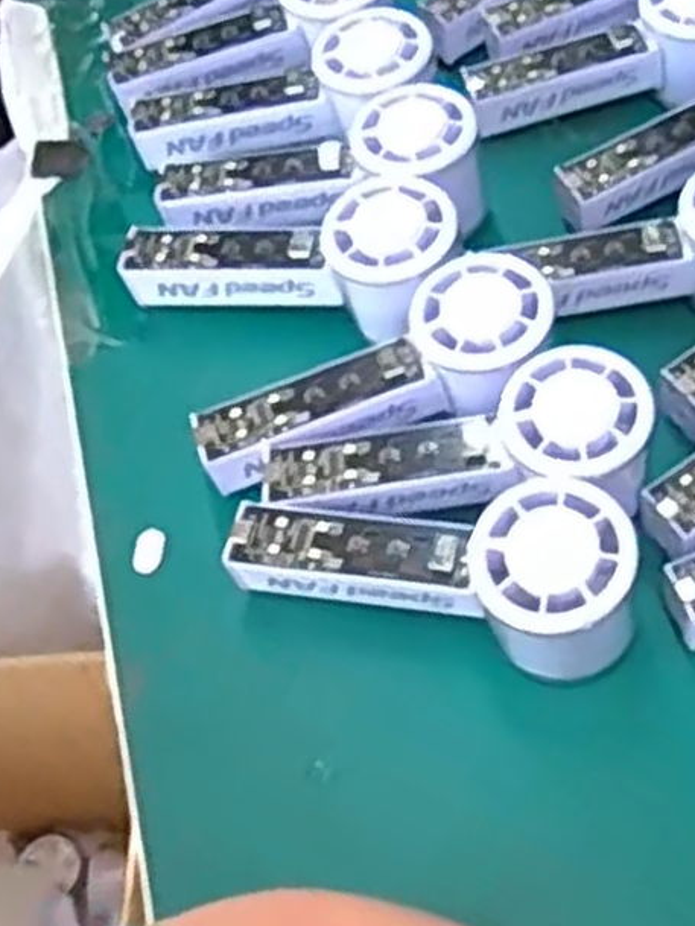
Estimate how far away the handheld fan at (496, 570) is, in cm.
43.9
